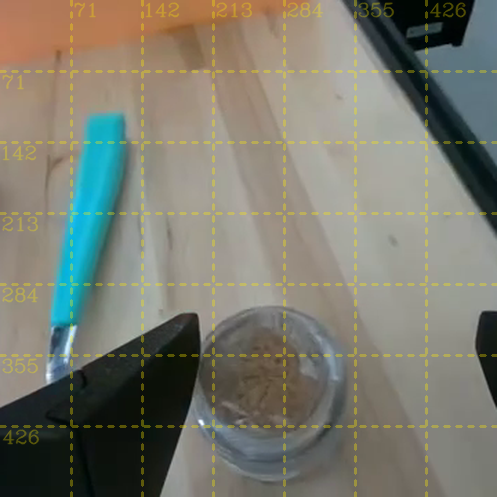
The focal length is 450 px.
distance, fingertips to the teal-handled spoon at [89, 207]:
13.2 cm
